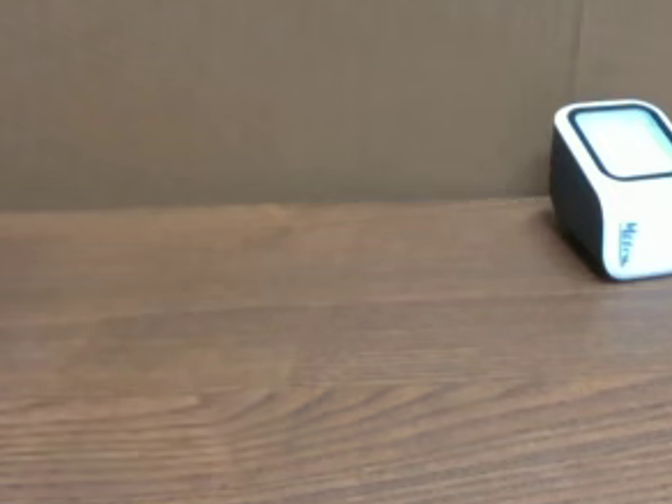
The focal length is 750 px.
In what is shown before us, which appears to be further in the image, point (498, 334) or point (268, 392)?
point (498, 334)

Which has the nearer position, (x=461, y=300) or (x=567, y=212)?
(x=461, y=300)

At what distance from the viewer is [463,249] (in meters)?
0.544

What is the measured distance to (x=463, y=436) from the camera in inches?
14.26

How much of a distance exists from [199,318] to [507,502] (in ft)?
0.770

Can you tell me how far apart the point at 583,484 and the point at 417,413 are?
0.300ft

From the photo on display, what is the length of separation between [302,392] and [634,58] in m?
0.379

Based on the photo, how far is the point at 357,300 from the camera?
1.599 ft

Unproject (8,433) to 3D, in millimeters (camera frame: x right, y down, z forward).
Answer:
(-161, 91, 390)

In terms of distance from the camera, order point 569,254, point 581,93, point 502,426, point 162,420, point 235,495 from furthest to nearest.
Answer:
point 581,93 → point 569,254 → point 162,420 → point 502,426 → point 235,495

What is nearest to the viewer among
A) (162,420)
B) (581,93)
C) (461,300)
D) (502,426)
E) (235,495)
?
(235,495)

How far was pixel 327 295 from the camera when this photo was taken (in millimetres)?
493

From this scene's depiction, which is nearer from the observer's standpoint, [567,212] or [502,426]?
[502,426]

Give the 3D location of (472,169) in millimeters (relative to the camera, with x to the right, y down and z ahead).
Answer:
(115, -69, 619)

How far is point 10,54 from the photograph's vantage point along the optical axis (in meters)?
0.599

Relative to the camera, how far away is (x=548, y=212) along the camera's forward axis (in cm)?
59.0

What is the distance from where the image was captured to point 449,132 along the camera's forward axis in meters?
0.607

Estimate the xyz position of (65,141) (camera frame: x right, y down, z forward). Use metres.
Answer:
(-0.211, -0.087, 0.629)

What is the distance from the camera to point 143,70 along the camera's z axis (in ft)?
1.965

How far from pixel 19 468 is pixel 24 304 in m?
0.164

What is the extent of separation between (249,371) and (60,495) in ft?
0.378

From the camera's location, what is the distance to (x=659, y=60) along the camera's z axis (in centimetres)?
56.9

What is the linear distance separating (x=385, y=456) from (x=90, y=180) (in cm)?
39.6
